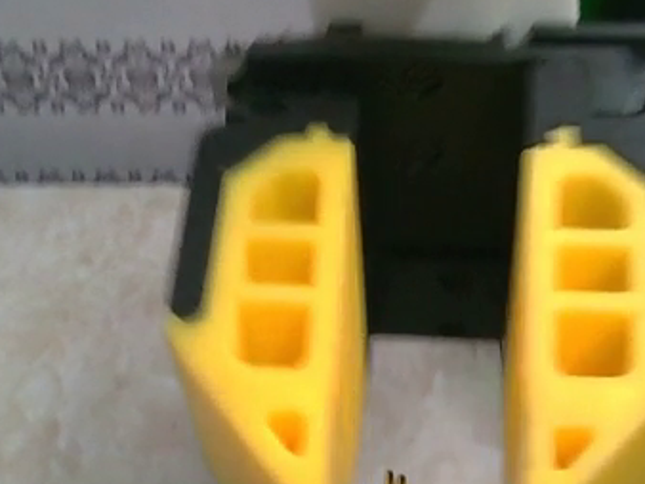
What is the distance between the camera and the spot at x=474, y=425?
The camera's distance to the spot at x=474, y=425 comes out to 452 mm.
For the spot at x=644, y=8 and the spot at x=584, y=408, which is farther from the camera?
In terms of distance to the camera, between the spot at x=644, y=8 and the spot at x=584, y=408 the larger belongs to the spot at x=644, y=8.
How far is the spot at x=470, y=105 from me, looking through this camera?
In this image, the depth of the spot at x=470, y=105 is roughly 138 mm.
